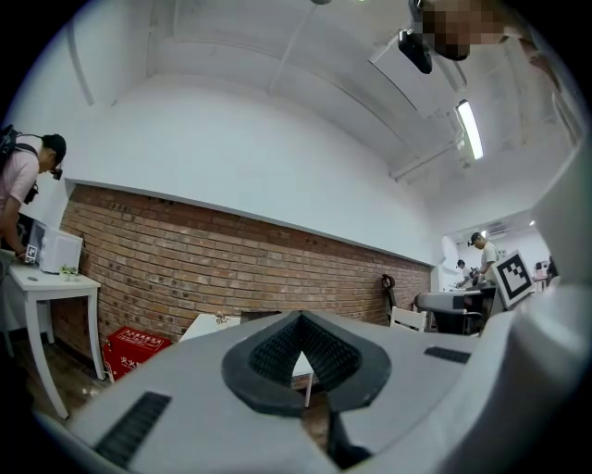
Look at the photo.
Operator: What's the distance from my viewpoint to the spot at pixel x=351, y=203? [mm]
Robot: 1340 millimeters
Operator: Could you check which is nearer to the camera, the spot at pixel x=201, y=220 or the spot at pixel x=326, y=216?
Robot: The spot at pixel x=201, y=220
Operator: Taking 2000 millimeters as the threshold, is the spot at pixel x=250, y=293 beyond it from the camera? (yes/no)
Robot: No
